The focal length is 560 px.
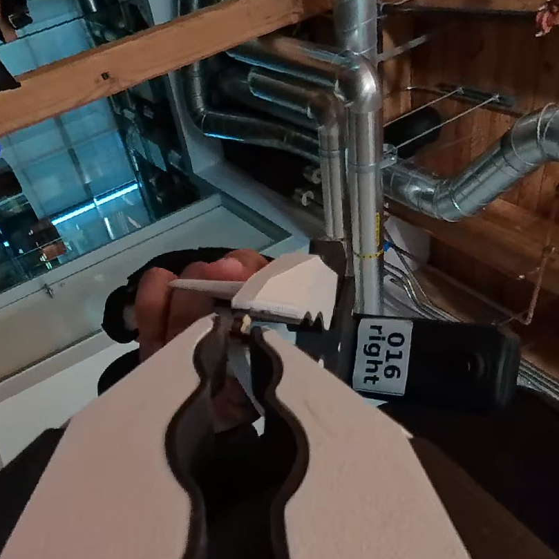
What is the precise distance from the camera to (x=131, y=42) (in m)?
2.79

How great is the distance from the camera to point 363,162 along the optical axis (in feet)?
9.58

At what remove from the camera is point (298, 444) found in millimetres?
94

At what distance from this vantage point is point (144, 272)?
0.28m

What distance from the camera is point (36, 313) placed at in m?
3.74
